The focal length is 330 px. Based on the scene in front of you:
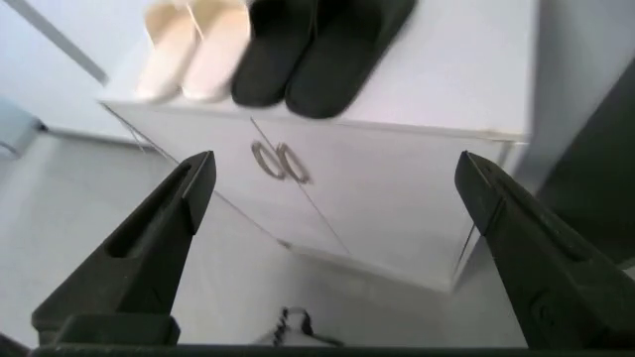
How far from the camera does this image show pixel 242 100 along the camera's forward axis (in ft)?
1.422

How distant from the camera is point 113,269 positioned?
7.3cm

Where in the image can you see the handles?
(293,166)
